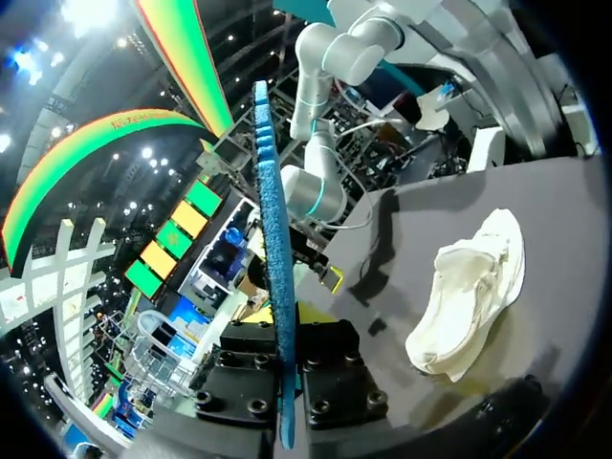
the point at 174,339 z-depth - 4.59 m
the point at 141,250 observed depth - 5.77 m
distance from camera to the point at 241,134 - 2.19 m
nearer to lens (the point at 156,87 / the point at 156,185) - the point at 156,87
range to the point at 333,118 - 2.53 m
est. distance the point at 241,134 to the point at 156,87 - 3.77 m
